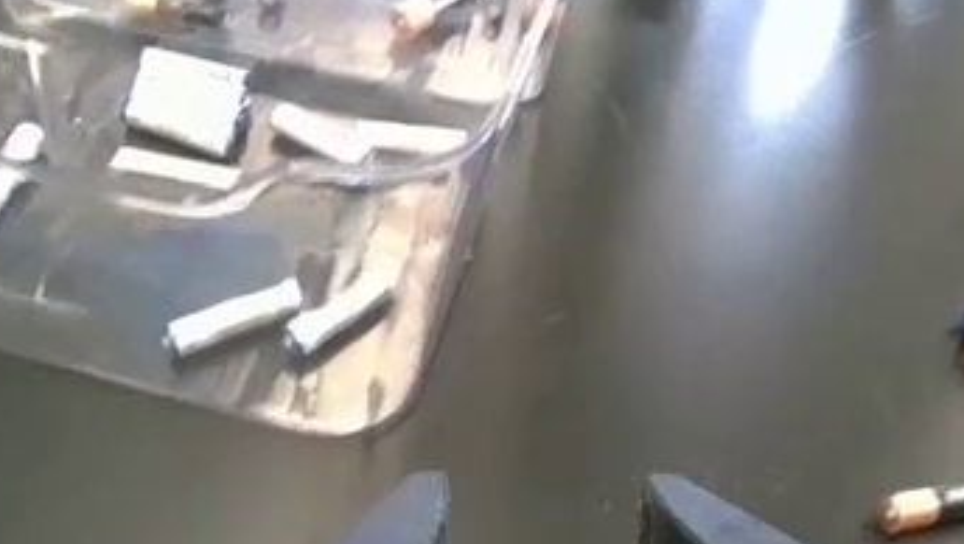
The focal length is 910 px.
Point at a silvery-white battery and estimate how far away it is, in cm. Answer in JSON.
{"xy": [262, 309], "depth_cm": 28.7}
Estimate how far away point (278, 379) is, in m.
0.27
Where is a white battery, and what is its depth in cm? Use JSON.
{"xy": [318, 326], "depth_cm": 28.5}
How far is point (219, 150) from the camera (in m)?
0.33
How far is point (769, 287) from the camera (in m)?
0.32
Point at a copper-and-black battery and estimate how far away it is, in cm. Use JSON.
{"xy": [920, 508], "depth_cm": 25.7}
